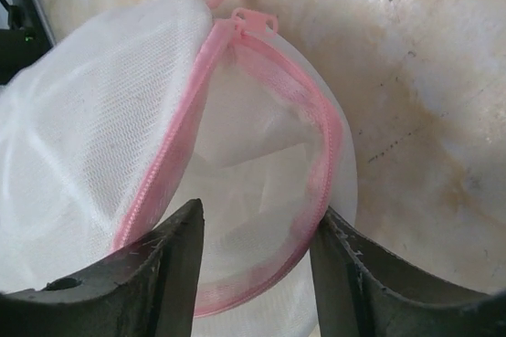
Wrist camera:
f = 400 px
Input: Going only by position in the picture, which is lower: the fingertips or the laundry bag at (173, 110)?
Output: the fingertips
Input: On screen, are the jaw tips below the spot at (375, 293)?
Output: no
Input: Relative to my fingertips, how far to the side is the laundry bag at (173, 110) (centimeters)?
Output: left: 2.8 cm
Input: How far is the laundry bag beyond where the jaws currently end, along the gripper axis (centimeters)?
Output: 1.8 cm
